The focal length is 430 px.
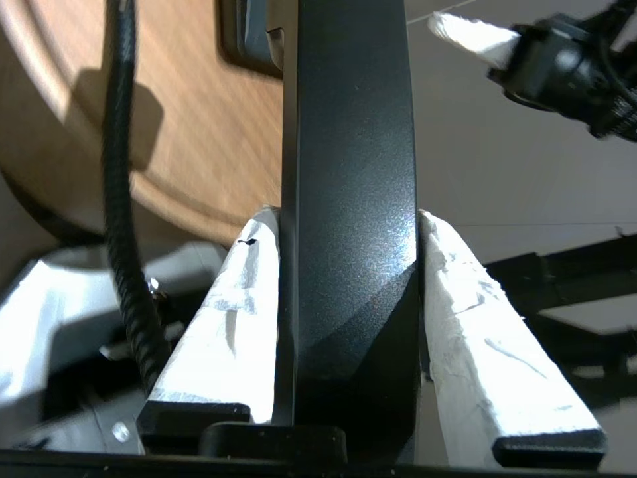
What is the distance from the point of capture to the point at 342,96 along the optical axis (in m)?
0.104

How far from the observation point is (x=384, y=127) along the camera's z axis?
0.104 meters

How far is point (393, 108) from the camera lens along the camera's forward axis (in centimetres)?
10.6

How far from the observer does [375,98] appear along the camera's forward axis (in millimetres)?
106

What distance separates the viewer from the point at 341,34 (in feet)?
0.353
